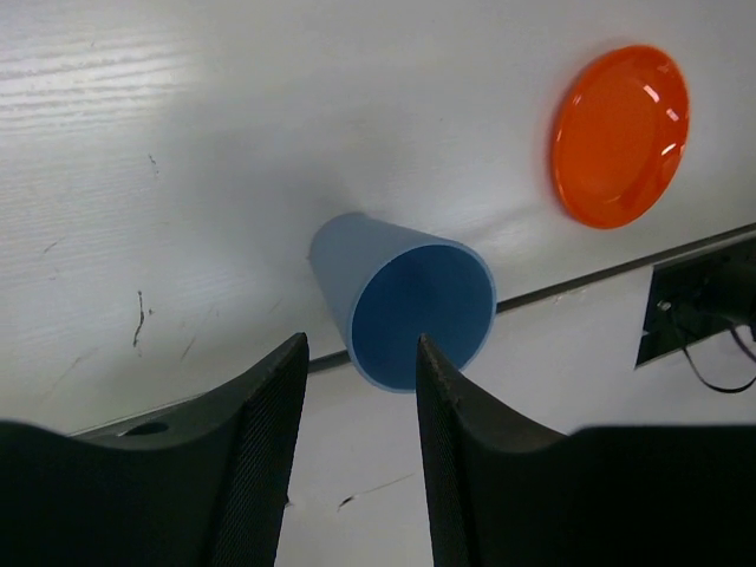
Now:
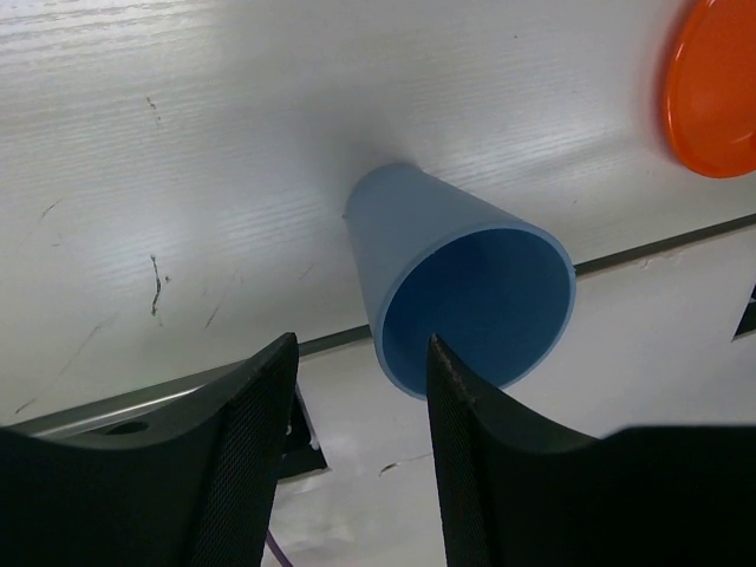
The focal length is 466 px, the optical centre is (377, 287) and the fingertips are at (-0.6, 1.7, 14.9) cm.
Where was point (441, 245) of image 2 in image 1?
[395, 255]
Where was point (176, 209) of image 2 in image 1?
[164, 249]
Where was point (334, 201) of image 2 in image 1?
[300, 244]
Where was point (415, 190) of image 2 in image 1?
[370, 227]
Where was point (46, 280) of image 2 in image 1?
[38, 311]
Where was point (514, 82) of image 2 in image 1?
[443, 154]
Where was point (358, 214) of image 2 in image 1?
[320, 253]
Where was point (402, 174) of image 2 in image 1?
[356, 220]
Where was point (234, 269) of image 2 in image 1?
[211, 304]
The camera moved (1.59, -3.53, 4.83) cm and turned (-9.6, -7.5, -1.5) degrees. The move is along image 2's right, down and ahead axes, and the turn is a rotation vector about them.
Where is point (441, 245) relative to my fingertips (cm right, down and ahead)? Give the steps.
Match in image 1: (395, 255)
Lens distortion: small
With the camera's turn undone = (395, 255) rotated by (9.6, 7.5, 1.5) degrees = (460, 175)
Shift in y = 175 − 245 = -70 px
Pixels from centre = 175 − 287 = -112 px
Depth = (focal length × move down − pixels from centre × move ahead) / shift = (466 × (-3.53) − (-112) × 4.83) / (-70) = (-1644.98 − (-540.96)) / (-70) = -1104.02 / (-70) = 15.8 cm
Right of the camera = (x − centre x) × depth / focal length = (441 − 377) × 15.8 / 466 = 2.2 cm
Down from the camera = (y − centre y) × depth / focal length = (245 − 287) × 15.8 / 466 = -1.4 cm
From the fingertips = (right, down, depth) − fingertips = (2.2, -1.4, 15.8) − (-0.6, 1.7, 14.9) = (2.8, -3.1, 0.9) cm
Between the fingers? no
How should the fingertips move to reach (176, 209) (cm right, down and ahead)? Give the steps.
Match in image 1: (164, 249)
Lens distortion: small
With the camera's turn undone = (164, 249) rotated by (9.6, 7.5, 1.5) degrees = (231, 168)
Shift in x = 231 − 176 = 55 px
Pixels from centre = 231 − 377 = -146 px
Depth = (focal length × move right − pixels from centre × move ahead) / shift = (466 × 1.59 − (-146) × 4.83) / 55 = (740.94 − (-705.18)) / 55 = 1446.12 / 55 = 26.3 cm
Right of the camera = (x − centre x) × depth / focal length = (176 − 377) × 26.3 / 466 = -11.3 cm
Down from the camera = (y − centre y) × depth / focal length = (209 − 287) × 26.3 / 466 = -4.4 cm
From the fingertips = (right, down, depth) − fingertips = (-11.3, -4.4, 26.3) − (-0.6, 1.7, 14.9) = (-10.7, -6.1, 11.4) cm
Between the fingers? no
